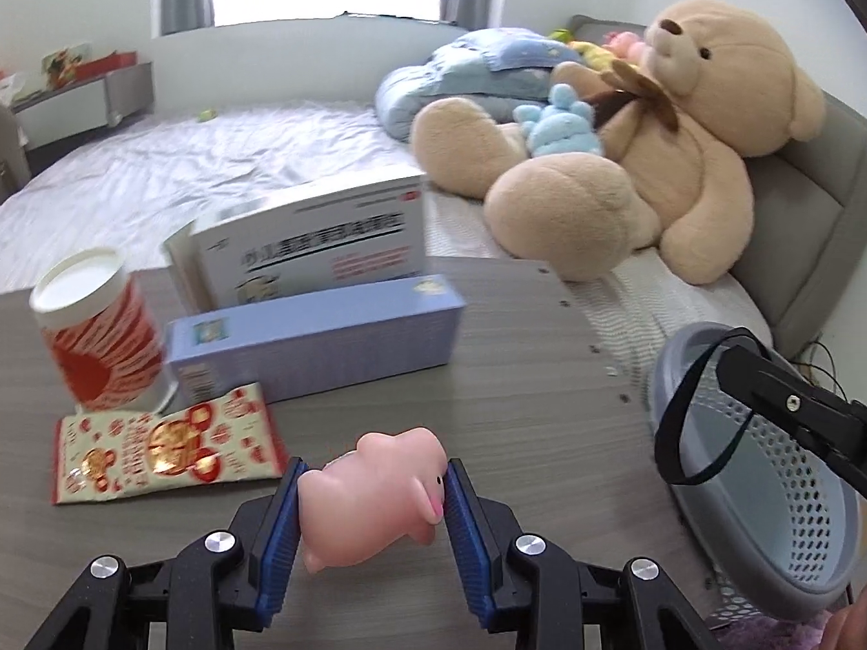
What gripper opening do I need for the blue carton at (308, 343)?
5.1 cm
9 cm of clearance, enough for the pink pig toy at (380, 491)? Yes or no?
yes
If I'm looking through this camera, how far away is the blue carton at (308, 343)?
18.4 cm
Which one is farther, camera-wise: the snack wrapper at (108, 454) or the pink pig toy at (380, 491)?
the snack wrapper
